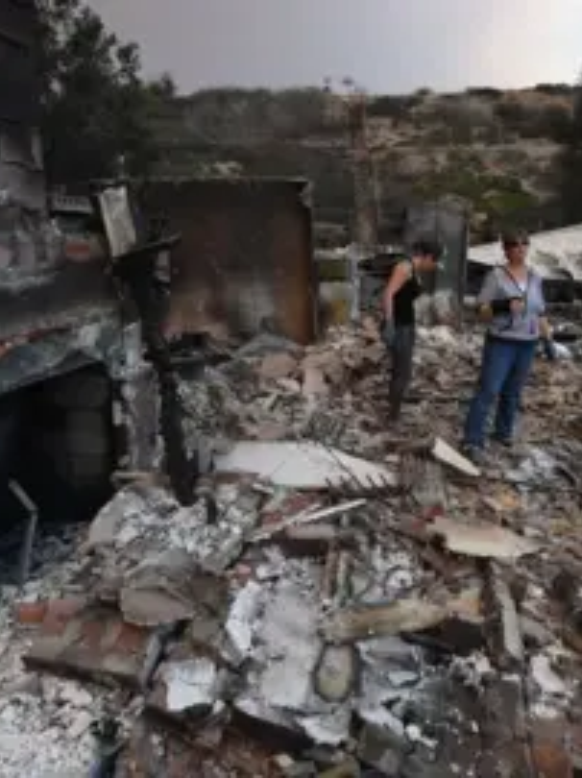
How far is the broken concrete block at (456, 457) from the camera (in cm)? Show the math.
Opposite edges: (433, 440), (480, 476)
True size ≈ 37.6 cm
Apparent size = √((480 - 433)² + (476 - 440)²) = 59 px
Focal length ≈ 740 px
Depth = focal length × true size / apparent size = 740 × 37.6 / 59 = 471.6 cm
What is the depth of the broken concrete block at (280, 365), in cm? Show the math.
Opposite edges: (257, 368), (298, 363)
True size ≈ 37.7 cm
Apparent size = √((298 - 257)² + (368 - 363)²) = 41 px
Depth = focal length × true size / apparent size = 740 × 37.7 / 41 = 680.4 cm
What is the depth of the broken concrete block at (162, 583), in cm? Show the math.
Opposite edges: (117, 602), (195, 602)
True size ≈ 26.9 cm
Apparent size = 195 - 117 = 78 px
Depth = focal length × true size / apparent size = 740 × 26.9 / 78 = 255.2 cm
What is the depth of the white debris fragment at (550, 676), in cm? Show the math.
Opposite edges: (533, 655), (560, 695)
True size ≈ 17.0 cm
Apparent size = √((560 - 533)² + (695 - 655)²) = 48 px
Depth = focal length × true size / apparent size = 740 × 17.0 / 48 = 262.1 cm
